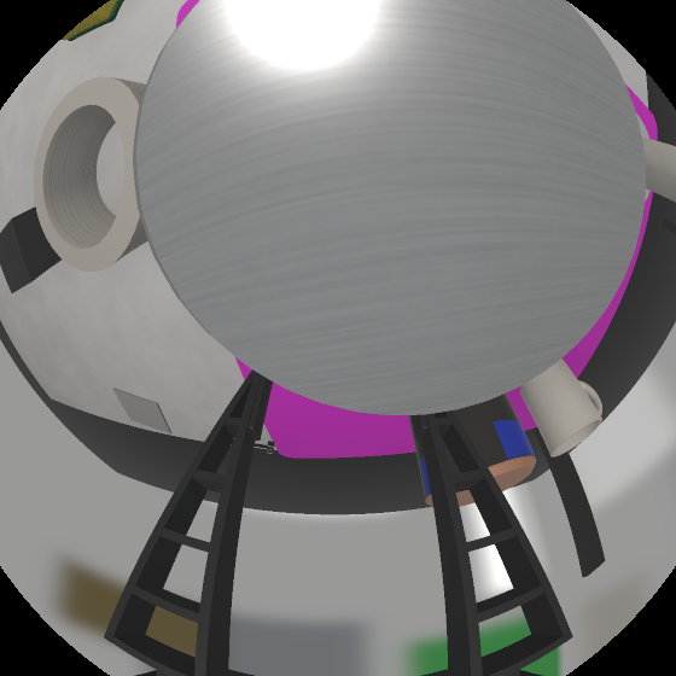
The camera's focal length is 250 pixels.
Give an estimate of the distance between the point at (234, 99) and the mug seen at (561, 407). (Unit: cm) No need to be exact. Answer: 28 cm
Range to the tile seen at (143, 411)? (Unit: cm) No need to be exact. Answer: 25 cm
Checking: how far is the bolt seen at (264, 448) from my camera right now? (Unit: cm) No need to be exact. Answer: 27 cm
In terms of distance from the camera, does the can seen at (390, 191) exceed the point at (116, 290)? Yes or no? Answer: no
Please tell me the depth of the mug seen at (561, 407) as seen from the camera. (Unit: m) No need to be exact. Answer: 0.17 m
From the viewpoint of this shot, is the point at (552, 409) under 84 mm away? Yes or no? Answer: no
